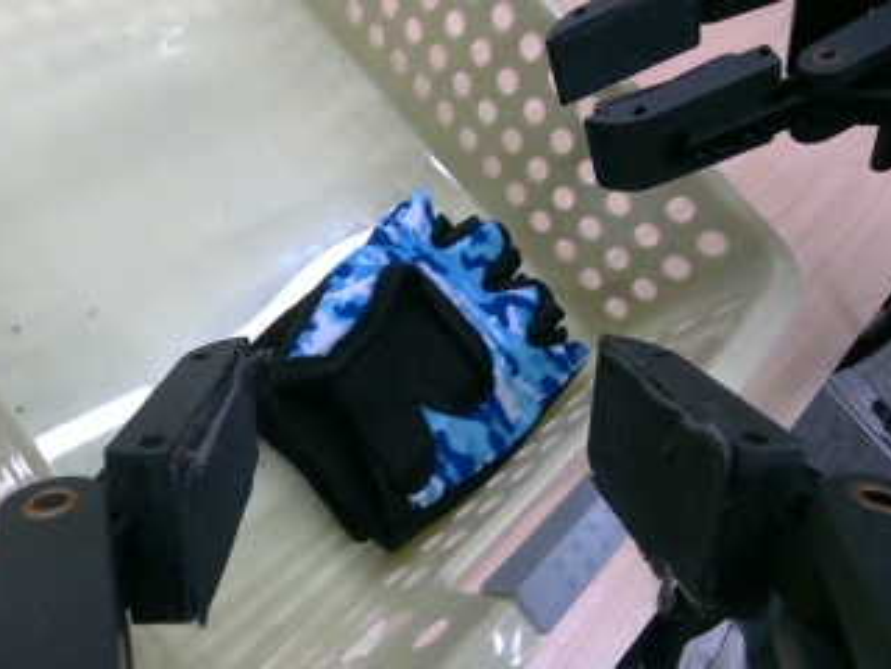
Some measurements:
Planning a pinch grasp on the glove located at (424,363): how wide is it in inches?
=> 3.2 inches.
